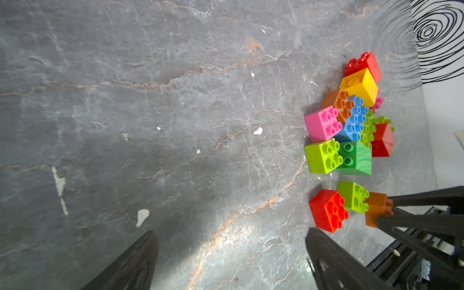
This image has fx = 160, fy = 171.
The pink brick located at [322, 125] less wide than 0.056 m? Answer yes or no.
yes

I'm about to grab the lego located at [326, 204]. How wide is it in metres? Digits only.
0.036

